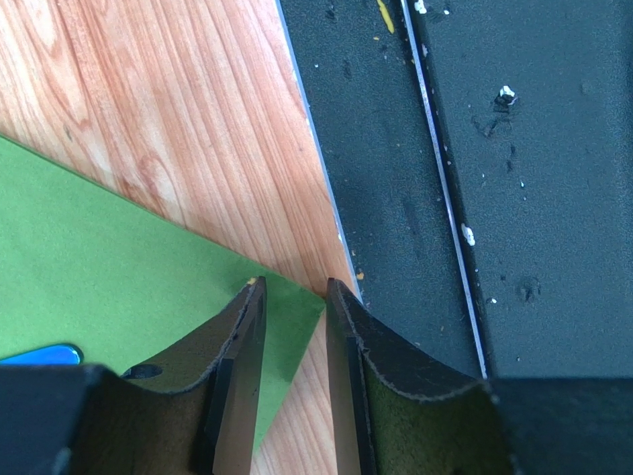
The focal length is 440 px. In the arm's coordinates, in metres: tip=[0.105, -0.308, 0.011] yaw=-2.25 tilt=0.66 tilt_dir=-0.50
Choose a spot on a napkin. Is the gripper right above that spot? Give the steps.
Napkin: at (13, 243)
Going straight down, the gripper lands at: (297, 288)
Gap right in the picture ≈ -0.106 m
Gap up in the picture ≈ 0.012 m
Picture right, in the arm's axes = (cos(yaw), sin(yaw)) = (cos(-2.25), sin(-2.25)) = (-0.628, -0.778)
Picture up, in the arm's axes = (-sin(yaw), cos(yaw)) = (0.778, -0.628)
Move = gap right * picture right + gap up * picture up = -0.106 * (-0.628, -0.778) + 0.012 * (0.778, -0.628) = (0.076, 0.075) m
Goal = tip + move = (0.105, -0.308) + (0.076, 0.075) = (0.181, -0.233) m
Distance to move = sqrt(0.076^2 + 0.075^2) = 0.107 m
Lined up (within 0.02 m)? 0.107 >= 0.02, so no
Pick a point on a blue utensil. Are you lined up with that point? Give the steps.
Blue utensil: at (41, 355)
Going straight down, the gripper lands at: (297, 288)
Gap right in the picture ≈ -0.101 m
Gap up in the picture ≈ -0.033 m
Picture right, in the arm's axes = (cos(yaw), sin(yaw)) = (cos(-2.25), sin(-2.25)) = (-0.628, -0.778)
Picture up, in the arm's axes = (-sin(yaw), cos(yaw)) = (0.778, -0.628)
Move = gap right * picture right + gap up * picture up = -0.101 * (-0.628, -0.778) + (-0.033) * (0.778, -0.628) = (0.038, 0.099) m
Goal = tip + move = (0.105, -0.308) + (0.038, 0.099) = (0.143, -0.209) m
Distance to move = sqrt(0.038^2 + 0.099^2) = 0.106 m
Lined up (within 0.02 m)? 0.106 >= 0.02, so no
